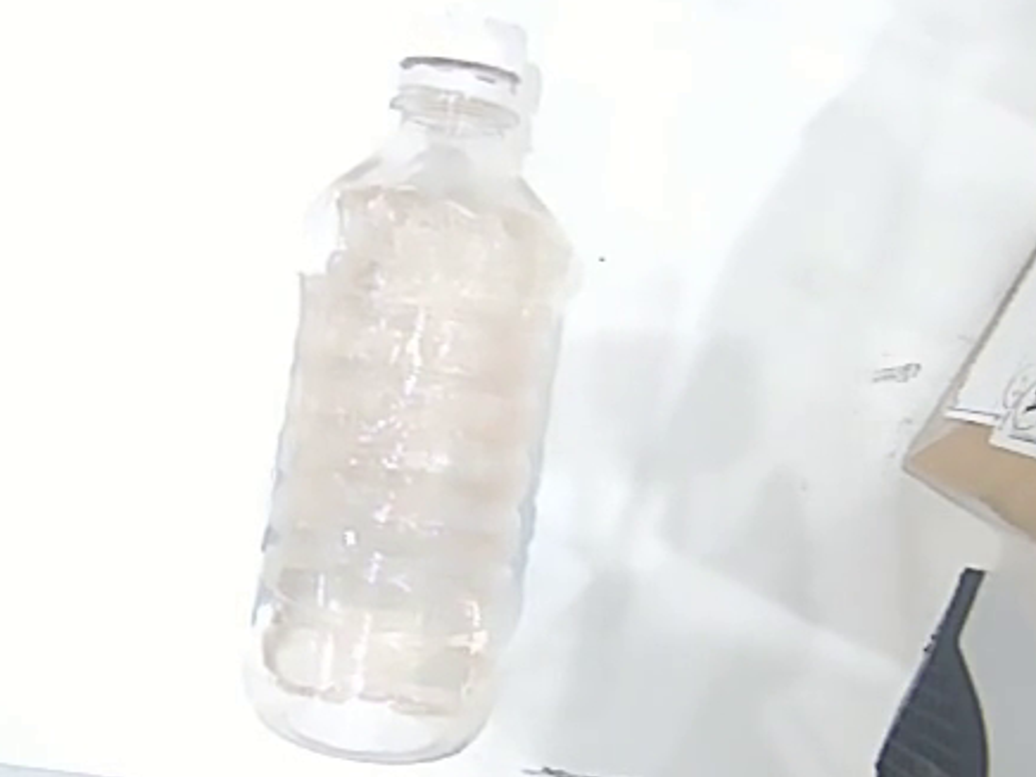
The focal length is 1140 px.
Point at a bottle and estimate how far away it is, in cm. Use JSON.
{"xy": [440, 276], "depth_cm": 26.5}
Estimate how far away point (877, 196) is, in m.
0.30
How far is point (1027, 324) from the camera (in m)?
0.28
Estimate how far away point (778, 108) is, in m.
0.30
